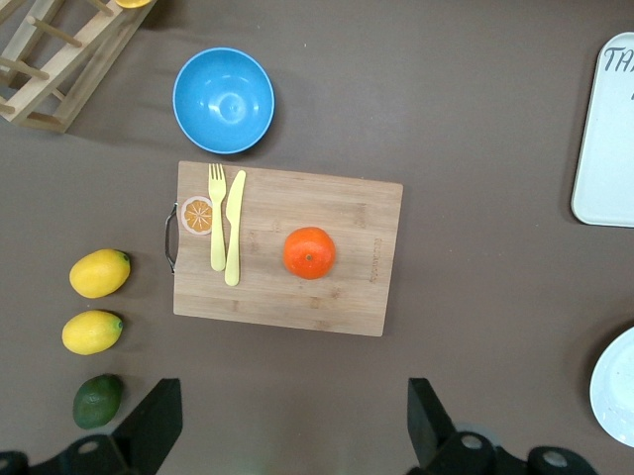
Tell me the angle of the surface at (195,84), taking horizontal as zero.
52°

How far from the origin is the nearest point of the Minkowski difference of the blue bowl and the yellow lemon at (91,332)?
29.0 centimeters

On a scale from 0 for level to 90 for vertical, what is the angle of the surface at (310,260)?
4°

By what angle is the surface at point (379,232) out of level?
1°

